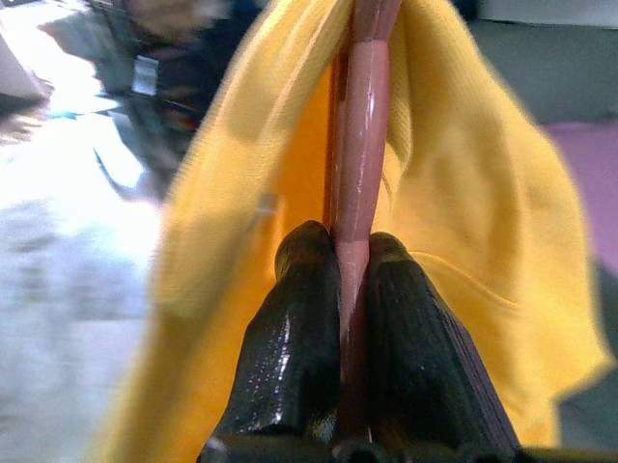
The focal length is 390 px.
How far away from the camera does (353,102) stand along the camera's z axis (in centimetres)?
8.0

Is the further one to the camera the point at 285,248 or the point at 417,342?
the point at 285,248

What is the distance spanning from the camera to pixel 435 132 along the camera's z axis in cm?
10.6

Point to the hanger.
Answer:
(360, 116)

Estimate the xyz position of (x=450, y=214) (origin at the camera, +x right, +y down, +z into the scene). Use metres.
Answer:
(0.043, -0.004, 0.119)

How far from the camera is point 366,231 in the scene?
0.08 m

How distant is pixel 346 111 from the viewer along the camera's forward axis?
82mm

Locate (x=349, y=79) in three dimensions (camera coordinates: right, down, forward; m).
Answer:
(0.008, -0.030, 0.080)

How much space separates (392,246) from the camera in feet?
0.27

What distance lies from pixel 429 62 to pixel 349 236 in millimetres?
47

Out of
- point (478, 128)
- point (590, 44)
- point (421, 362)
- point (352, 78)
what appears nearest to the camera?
point (421, 362)

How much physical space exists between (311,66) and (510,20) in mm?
1060

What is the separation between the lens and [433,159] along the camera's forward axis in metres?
0.11

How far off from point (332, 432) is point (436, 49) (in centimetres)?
8.5

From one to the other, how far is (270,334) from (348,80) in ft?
0.17

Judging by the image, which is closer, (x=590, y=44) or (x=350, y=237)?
(x=350, y=237)

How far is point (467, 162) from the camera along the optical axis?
110 millimetres

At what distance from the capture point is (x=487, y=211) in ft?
0.39
